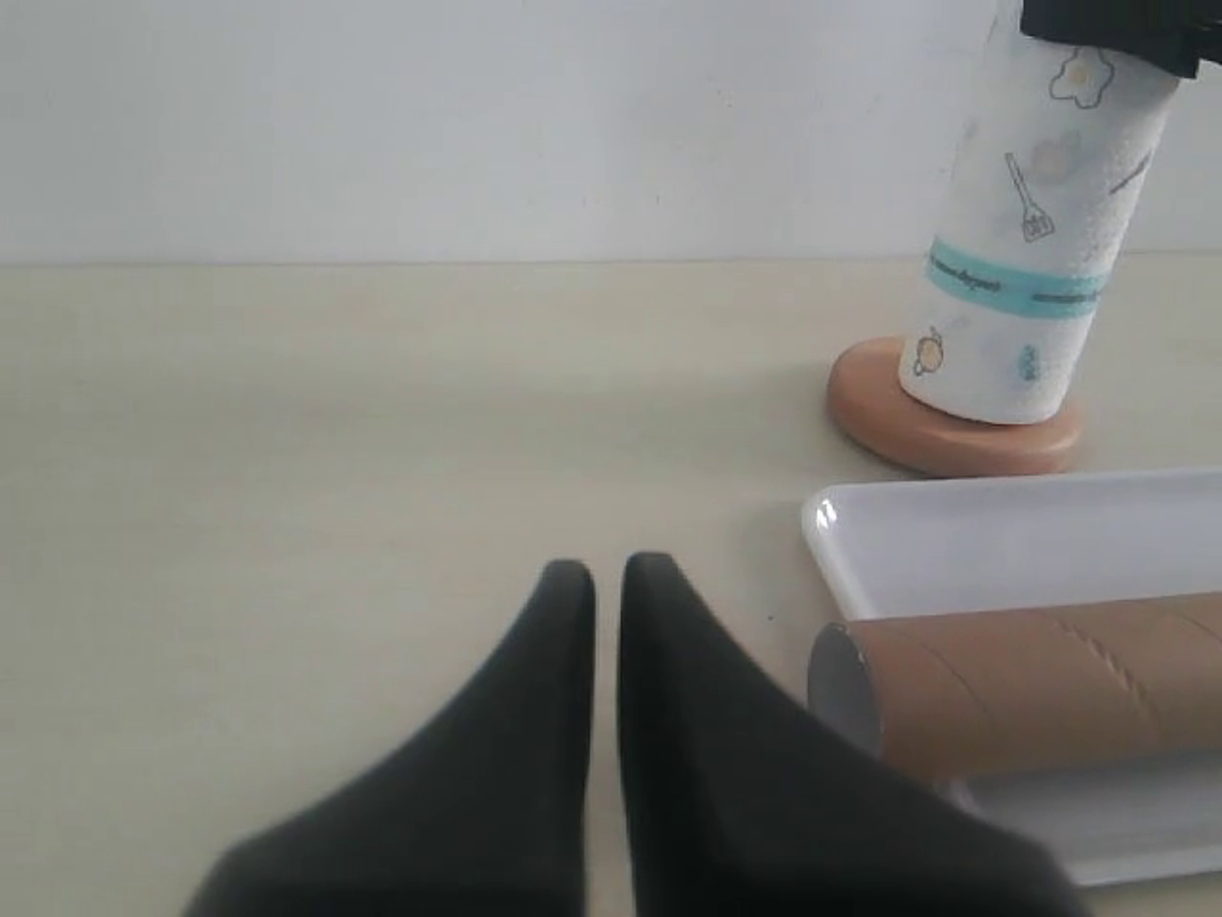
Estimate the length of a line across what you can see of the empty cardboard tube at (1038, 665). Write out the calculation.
Real size ≈ 4.9 cm
Endpoints: (1034, 610), (1047, 768)
Size in the image = √((1047 - 1034)² + (768 - 610)²) = 159 px
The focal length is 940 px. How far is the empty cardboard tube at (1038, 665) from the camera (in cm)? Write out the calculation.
Depth = focal length × real size / size in the image = 940 × 4.9 / 159 = 29.0 cm
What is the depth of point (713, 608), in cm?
38.5
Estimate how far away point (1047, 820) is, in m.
0.309
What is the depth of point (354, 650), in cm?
35.8
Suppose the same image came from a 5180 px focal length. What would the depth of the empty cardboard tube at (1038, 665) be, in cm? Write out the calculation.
Depth = focal length × real size / size in the image = 5180 × 4.9 / 159 = 159.6 cm
